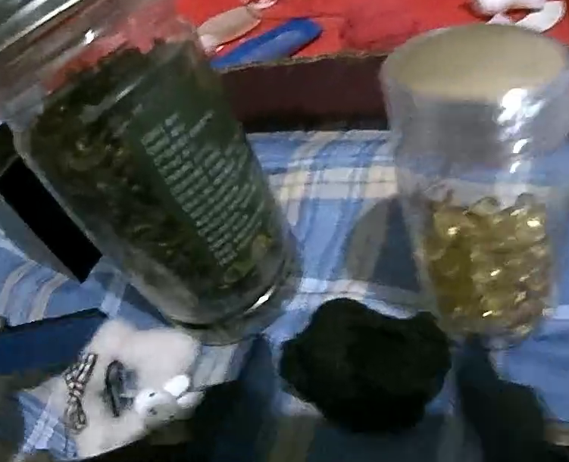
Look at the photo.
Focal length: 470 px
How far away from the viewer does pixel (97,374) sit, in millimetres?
approximately 151 millimetres
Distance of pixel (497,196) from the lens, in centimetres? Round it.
approximately 8 centimetres
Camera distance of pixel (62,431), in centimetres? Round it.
approximately 15 centimetres
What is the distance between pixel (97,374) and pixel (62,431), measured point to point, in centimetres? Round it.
approximately 3 centimetres
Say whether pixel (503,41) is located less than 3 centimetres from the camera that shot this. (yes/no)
no
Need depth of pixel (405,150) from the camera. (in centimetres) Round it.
approximately 9 centimetres
